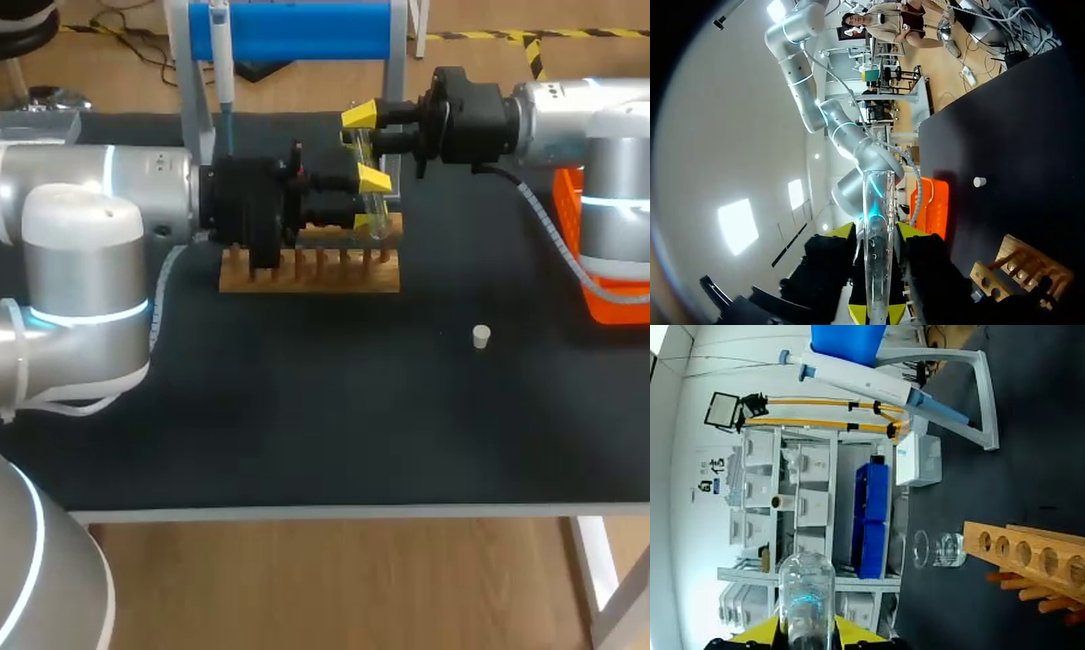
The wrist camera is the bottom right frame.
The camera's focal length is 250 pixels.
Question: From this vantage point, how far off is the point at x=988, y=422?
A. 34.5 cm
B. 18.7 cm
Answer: A. 34.5 cm

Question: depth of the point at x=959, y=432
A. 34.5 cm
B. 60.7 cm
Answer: A. 34.5 cm

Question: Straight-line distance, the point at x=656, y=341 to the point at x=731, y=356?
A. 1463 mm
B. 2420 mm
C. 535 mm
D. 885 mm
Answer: D. 885 mm

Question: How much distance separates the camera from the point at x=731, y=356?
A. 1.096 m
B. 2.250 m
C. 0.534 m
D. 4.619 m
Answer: B. 2.250 m

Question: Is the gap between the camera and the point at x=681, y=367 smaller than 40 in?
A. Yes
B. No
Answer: B. No

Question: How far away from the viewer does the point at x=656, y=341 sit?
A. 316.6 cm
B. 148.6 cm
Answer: B. 148.6 cm

